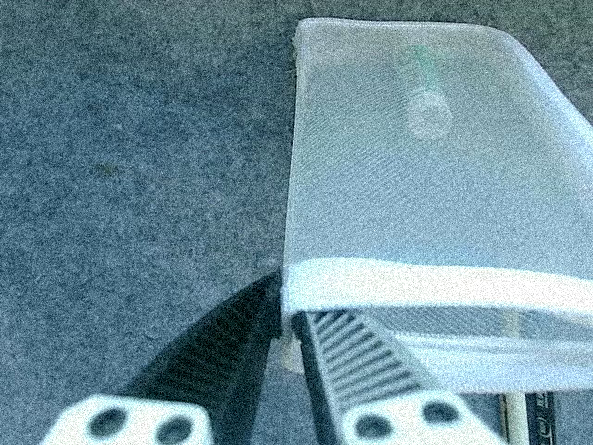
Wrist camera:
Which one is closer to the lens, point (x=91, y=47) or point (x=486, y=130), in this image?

point (x=486, y=130)

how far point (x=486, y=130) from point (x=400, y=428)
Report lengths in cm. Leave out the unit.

18.6

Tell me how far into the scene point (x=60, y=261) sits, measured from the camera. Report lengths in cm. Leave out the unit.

27.3

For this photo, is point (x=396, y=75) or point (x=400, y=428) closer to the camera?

point (x=400, y=428)

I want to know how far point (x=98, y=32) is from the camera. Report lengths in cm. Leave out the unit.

27.5

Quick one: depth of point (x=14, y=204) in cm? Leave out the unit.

27.6

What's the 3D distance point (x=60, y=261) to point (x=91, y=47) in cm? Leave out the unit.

14.1

